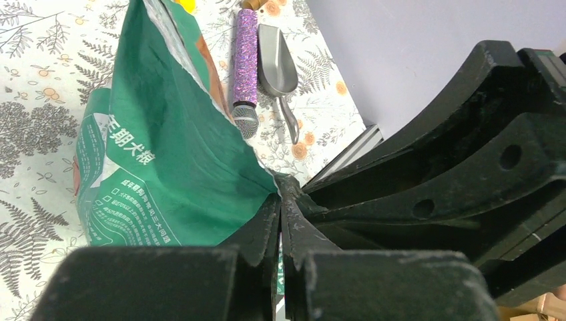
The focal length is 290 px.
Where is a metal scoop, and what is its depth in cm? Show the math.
Pixel: (275, 66)
Endpoints: (265, 25), (294, 144)
Span in pixels = √((294 − 265)² + (144 − 25)²) = 122 px
Physical span ≈ 23.7 cm
Distance = focal length × physical span ÷ span in pixels = 290 × 23.7 ÷ 122 = 56.3 cm
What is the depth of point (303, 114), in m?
0.615
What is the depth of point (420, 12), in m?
0.569
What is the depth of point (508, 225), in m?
0.089
